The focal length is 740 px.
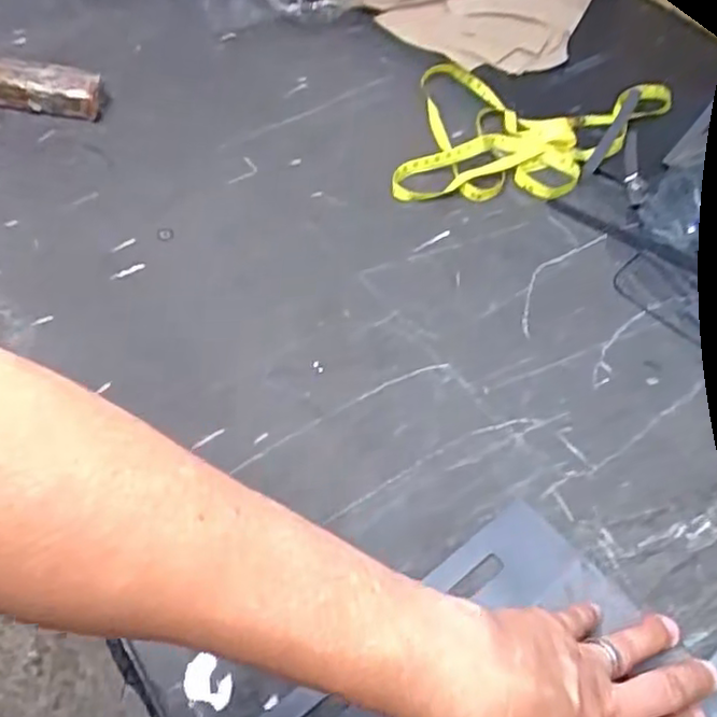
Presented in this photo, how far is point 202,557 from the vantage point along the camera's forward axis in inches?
9.16

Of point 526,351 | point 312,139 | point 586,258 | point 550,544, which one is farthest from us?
point 312,139

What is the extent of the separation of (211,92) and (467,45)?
29.0 cm

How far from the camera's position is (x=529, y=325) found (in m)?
0.559

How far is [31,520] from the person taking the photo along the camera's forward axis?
0.209 m

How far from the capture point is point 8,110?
719 mm

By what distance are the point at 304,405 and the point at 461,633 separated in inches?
10.19

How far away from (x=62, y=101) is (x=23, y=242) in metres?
0.180

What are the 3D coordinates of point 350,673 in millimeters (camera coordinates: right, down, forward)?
(-3, 106, 250)

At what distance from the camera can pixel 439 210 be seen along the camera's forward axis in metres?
0.640

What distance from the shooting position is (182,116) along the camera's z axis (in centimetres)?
73.6

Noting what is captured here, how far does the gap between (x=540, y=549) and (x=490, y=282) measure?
0.226 m

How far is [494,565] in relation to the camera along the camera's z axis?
0.435 m

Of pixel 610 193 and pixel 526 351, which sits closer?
pixel 526 351

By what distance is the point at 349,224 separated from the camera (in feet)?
2.081

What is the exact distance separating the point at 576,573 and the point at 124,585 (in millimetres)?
292

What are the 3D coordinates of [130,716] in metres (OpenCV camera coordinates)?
(-0.366, 0.576, 1.194)

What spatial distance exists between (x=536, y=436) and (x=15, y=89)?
22.91 inches

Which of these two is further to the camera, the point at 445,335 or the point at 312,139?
the point at 312,139

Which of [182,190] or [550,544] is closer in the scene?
[550,544]

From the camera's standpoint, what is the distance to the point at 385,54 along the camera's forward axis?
2.608 feet

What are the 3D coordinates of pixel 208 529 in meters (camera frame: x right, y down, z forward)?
(-0.048, 0.055, 0.237)

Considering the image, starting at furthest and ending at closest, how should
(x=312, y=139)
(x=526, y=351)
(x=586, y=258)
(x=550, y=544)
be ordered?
(x=312, y=139) → (x=586, y=258) → (x=526, y=351) → (x=550, y=544)
